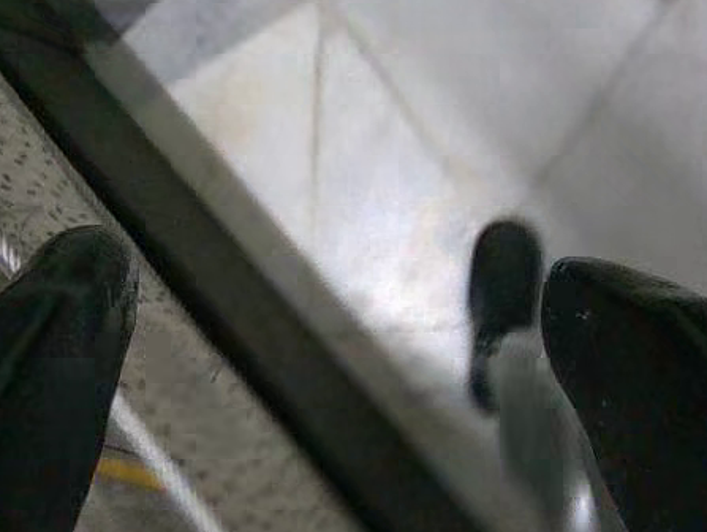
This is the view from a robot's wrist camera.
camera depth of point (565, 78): 0.59 m
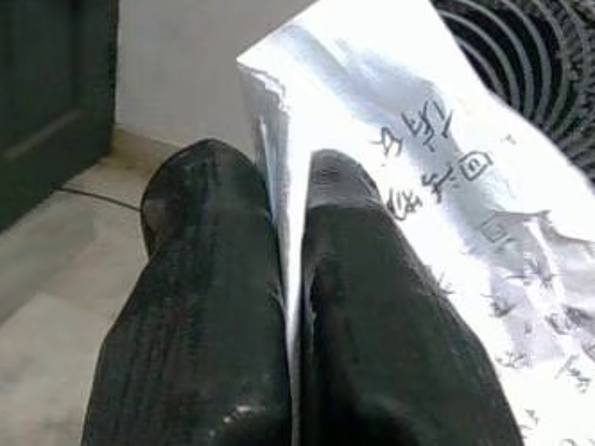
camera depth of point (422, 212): 0.11 m
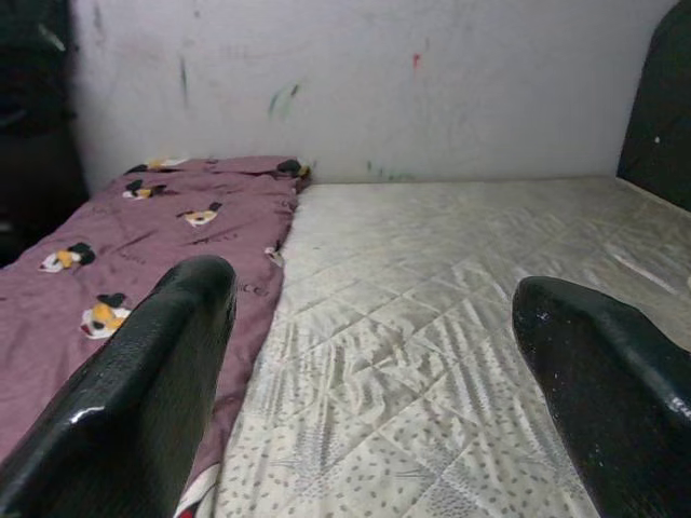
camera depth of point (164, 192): 1.23 m
